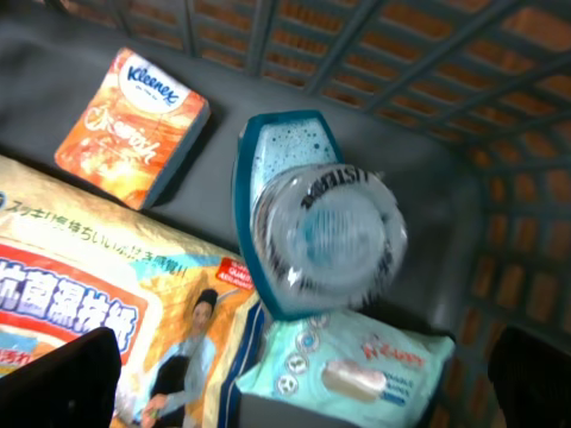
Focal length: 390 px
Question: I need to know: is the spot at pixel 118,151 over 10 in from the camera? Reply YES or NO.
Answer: NO

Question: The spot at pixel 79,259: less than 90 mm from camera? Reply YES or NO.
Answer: NO

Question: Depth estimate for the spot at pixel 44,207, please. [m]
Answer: 0.204 m

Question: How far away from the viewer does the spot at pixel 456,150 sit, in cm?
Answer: 25.4 cm

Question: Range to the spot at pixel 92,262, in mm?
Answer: 205 mm

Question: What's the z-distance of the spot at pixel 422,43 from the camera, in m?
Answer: 0.148 m

